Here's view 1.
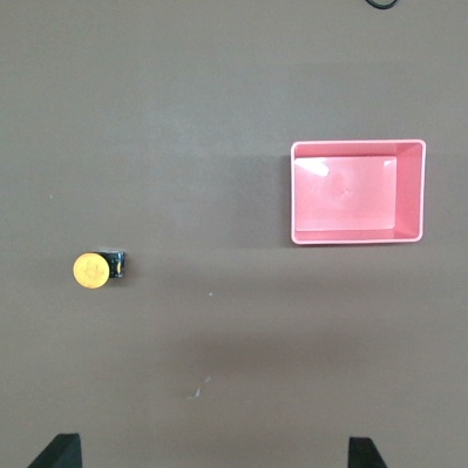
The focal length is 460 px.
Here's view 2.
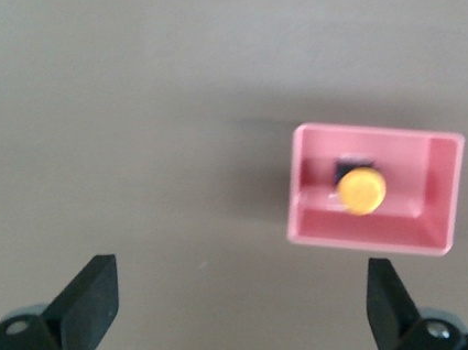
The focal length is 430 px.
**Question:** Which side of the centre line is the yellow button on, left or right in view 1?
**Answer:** Left.

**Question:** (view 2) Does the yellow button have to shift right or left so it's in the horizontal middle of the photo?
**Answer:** Left.

